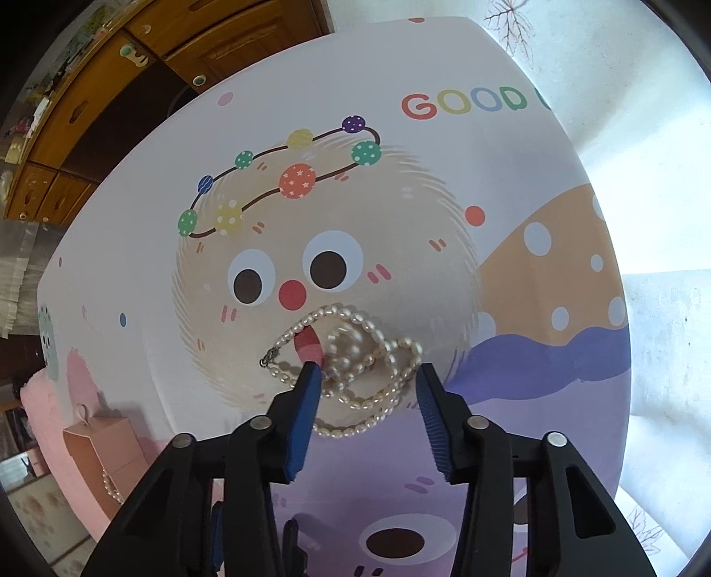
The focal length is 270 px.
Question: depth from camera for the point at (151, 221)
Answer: 14.3 cm

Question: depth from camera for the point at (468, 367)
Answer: 12.7 cm

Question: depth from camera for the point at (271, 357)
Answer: 13.7 cm

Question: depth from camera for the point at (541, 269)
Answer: 12.1 cm

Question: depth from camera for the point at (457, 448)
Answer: 7.1 cm

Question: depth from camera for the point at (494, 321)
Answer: 12.5 cm

